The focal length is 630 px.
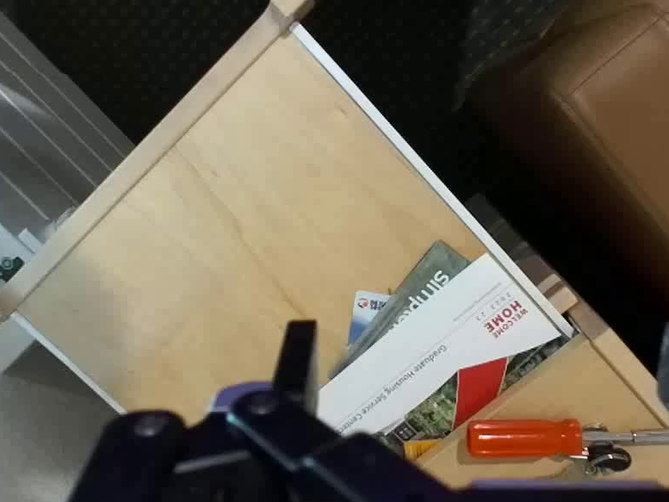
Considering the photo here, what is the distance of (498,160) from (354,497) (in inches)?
45.87

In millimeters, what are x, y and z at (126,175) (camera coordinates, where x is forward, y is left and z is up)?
(525, 167, 61)

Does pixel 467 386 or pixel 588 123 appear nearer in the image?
pixel 588 123

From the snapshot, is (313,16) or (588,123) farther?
(313,16)

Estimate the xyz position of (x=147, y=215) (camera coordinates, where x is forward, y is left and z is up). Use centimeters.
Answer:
(53.2, 15.3, 2.9)

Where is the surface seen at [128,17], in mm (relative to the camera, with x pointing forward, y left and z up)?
(1215, 379, 433)

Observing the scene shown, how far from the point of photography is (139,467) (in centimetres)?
9.7

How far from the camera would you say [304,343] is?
139mm

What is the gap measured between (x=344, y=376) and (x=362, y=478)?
1.514 ft

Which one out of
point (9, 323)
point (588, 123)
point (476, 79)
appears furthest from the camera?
point (476, 79)

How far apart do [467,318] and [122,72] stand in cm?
96.9

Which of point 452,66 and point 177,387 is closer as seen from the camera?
point 177,387

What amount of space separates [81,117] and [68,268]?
56.2 cm

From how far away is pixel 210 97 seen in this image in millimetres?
504

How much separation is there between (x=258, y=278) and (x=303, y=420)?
43.0 cm

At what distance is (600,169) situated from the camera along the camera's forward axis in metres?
0.488

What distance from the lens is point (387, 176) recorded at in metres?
0.505

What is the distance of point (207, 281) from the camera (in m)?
0.540

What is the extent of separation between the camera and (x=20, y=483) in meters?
0.621

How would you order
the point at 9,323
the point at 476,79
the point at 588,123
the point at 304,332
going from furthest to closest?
the point at 476,79
the point at 9,323
the point at 588,123
the point at 304,332

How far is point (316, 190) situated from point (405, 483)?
43.5cm

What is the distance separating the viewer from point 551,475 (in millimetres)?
505

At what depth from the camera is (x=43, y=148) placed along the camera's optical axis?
0.844 meters
